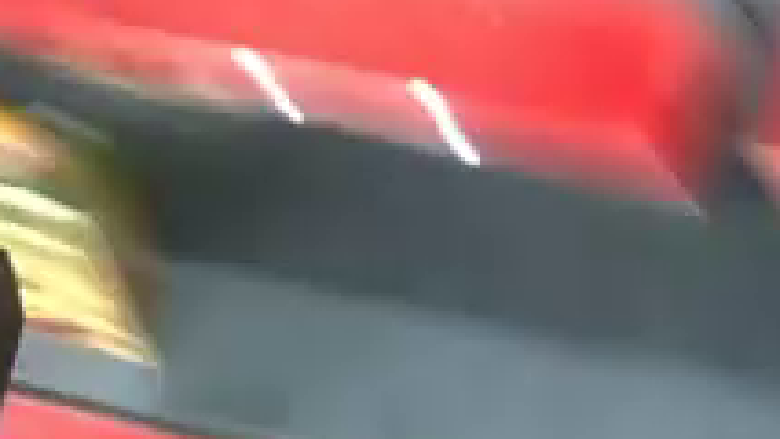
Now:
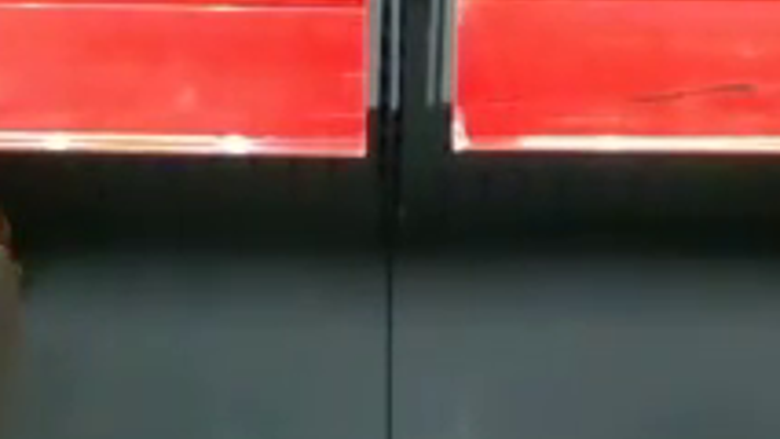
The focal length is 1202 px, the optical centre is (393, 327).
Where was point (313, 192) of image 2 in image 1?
hidden
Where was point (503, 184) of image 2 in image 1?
hidden
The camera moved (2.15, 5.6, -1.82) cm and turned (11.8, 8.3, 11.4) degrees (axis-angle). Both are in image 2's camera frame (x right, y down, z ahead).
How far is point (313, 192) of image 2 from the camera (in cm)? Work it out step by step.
In image 1: hidden, so can't triangulate
Depth by eye ≈ 78.0 cm
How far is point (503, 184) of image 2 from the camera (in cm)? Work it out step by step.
In image 1: hidden, so can't triangulate
Depth by eye ≈ 78.3 cm
